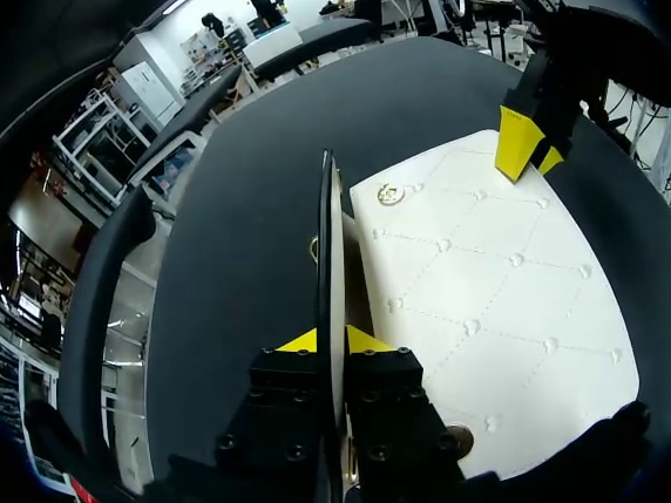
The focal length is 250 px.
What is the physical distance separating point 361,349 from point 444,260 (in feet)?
0.224

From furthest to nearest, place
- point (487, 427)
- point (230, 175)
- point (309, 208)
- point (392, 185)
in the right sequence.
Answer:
point (230, 175)
point (309, 208)
point (392, 185)
point (487, 427)

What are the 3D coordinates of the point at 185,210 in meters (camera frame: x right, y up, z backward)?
(-0.285, 0.075, -0.408)

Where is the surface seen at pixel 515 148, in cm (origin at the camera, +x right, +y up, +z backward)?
(10.6, 5.9, -10.8)

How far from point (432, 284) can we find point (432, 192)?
6.5 cm

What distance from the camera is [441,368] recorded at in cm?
9.6

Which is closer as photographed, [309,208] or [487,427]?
[487,427]

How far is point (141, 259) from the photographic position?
2.128 m

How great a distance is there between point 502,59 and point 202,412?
273.9 cm

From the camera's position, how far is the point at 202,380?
0.684 ft

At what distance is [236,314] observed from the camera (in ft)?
0.767

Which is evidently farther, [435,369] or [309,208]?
[309,208]

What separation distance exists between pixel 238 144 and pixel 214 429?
495 mm

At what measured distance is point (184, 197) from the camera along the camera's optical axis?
44.4cm

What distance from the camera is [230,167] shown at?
0.412m

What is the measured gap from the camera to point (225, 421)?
176mm

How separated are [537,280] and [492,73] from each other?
0.409 m

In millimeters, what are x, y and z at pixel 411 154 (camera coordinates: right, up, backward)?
(84, 106, -250)

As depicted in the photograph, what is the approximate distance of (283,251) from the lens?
0.820 ft

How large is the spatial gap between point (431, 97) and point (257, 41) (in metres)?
1.339

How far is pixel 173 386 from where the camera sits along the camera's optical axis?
21.8 centimetres

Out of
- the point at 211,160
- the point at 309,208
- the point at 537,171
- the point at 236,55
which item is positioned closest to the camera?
the point at 537,171

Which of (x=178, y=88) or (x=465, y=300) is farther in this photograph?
(x=178, y=88)
